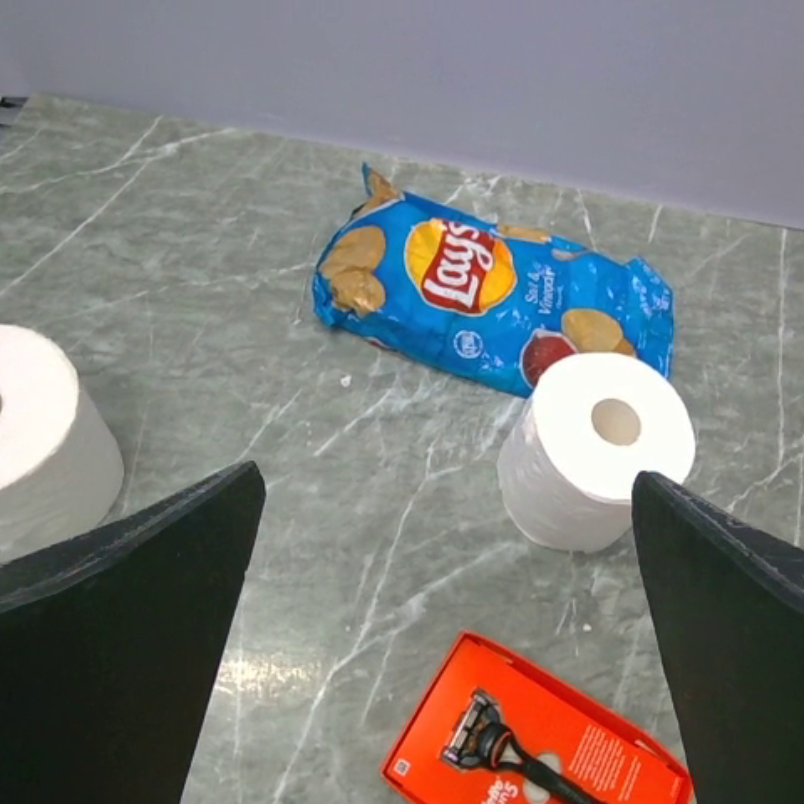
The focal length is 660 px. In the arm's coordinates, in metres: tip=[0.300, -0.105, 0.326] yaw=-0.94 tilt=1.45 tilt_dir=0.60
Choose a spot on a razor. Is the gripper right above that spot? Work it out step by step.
Razor: pixel (484, 744)
Spot straight below the gripper: (346, 697)
Error right in the picture ≈ 0.085 m
Error up in the picture ≈ -0.025 m
Picture right, in the arm's axes = (cos(yaw), sin(yaw)) = (cos(-0.94), sin(-0.94)) = (0.590, -0.808)
Picture up, in the arm's axes = (-sin(yaw), cos(yaw)) = (0.808, 0.590)
Move = error right × picture right + error up × picture up = 0.085 × (0.590, -0.808) + (-0.025) × (0.808, 0.590) = (0.030, -0.083) m
Target = tip + move = (0.300, -0.105) + (0.030, -0.083) = (0.330, -0.188) m
Length of the move = √(0.030² + (-0.083)²) = 0.088 m
Lined up (within 0.02 m)? 0.088 ≥ 0.02, so no
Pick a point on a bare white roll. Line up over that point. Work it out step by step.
Bare white roll: pixel (603, 419)
Spot straight below the gripper: (346, 697)
Error right in the picture ≈ 0.146 m
Error up in the picture ≈ 0.164 m
Picture right, in the arm's axes = (cos(yaw), sin(yaw)) = (cos(-0.94), sin(-0.94)) = (0.590, -0.808)
Picture up, in the arm's axes = (-sin(yaw), cos(yaw)) = (0.808, 0.590)
Move = error right × picture right + error up × picture up = 0.146 × (0.590, -0.808) + 0.164 × (0.808, 0.590) = (0.219, -0.021) m
Target = tip + move = (0.300, -0.105) + (0.219, -0.021) = (0.519, -0.126) m
Length of the move = √(0.219² + (-0.021)²) = 0.220 m
Already lined up (within 0.02 m)? 0.220 ≥ 0.02, so no
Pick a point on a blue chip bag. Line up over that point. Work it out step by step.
Blue chip bag: pixel (474, 297)
Spot straight below the gripper: (346, 697)
Error right in the picture ≈ 0.068 m
Error up in the picture ≈ 0.296 m
Picture right, in the arm's axes = (cos(yaw), sin(yaw)) = (cos(-0.94), sin(-0.94)) = (0.590, -0.808)
Picture up, in the arm's axes = (-sin(yaw), cos(yaw)) = (0.808, 0.590)
Move = error right × picture right + error up × picture up = 0.068 × (0.590, -0.808) + 0.296 × (0.808, 0.590) = (0.279, 0.120) m
Target = tip + move = (0.300, -0.105) + (0.279, 0.120) = (0.579, 0.015) m
Length of the move = √(0.279² + 0.120²) = 0.304 m
Already lined up (within 0.02 m)? 0.304 ≥ 0.02, so no
